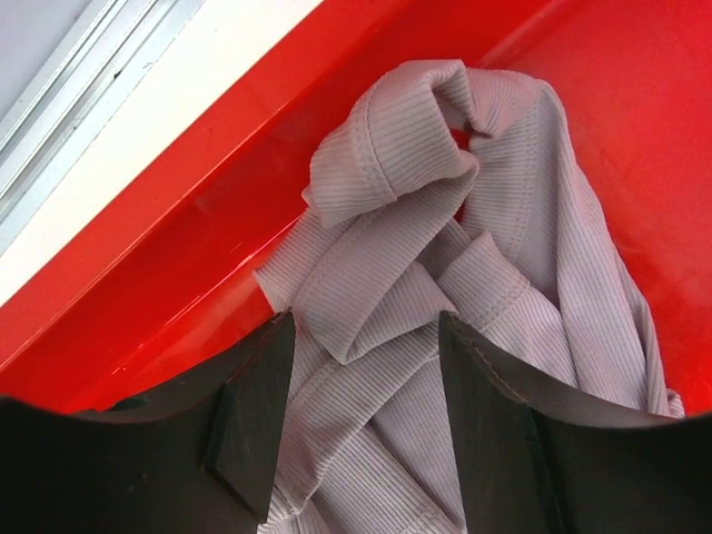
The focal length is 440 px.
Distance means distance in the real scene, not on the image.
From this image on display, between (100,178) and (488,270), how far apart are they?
169 millimetres

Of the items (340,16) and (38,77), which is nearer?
(340,16)

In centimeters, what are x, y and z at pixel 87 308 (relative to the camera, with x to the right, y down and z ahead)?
(-7.4, 1.1, 11.6)

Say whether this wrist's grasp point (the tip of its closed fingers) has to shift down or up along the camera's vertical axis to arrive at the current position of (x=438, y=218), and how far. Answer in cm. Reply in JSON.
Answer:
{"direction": "up", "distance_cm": 3.5}

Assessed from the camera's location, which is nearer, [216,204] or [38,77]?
[216,204]

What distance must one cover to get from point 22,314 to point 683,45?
0.23m

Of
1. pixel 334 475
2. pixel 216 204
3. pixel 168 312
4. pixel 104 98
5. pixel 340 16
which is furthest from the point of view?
pixel 104 98

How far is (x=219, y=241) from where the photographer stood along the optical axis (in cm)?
14.2

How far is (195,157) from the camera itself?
0.10m

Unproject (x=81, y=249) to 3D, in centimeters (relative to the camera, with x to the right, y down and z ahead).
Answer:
(-6.9, -0.4, 10.6)

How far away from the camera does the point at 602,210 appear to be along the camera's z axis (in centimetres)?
14.8

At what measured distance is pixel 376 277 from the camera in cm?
13.6

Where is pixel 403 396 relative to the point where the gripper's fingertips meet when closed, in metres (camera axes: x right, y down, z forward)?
(0.014, 0.026, 0.004)

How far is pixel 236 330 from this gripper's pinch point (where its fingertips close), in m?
0.06

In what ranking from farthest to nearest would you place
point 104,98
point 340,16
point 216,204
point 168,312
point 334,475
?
point 104,98
point 168,312
point 334,475
point 216,204
point 340,16

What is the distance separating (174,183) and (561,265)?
121 mm

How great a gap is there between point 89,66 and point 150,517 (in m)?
0.21

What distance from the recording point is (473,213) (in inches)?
6.19

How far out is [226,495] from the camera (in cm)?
8.1

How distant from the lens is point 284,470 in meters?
0.14

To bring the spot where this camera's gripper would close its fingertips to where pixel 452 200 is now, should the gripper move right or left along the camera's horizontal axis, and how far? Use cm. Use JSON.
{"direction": "right", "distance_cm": 2.7}

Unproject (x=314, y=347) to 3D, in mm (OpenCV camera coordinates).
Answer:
(-16, 28, 150)

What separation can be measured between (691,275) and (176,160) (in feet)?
0.59

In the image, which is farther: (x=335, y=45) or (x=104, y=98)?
(x=104, y=98)

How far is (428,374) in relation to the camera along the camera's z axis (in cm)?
15.3

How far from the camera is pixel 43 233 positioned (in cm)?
19.8

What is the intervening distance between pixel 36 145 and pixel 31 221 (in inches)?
1.50
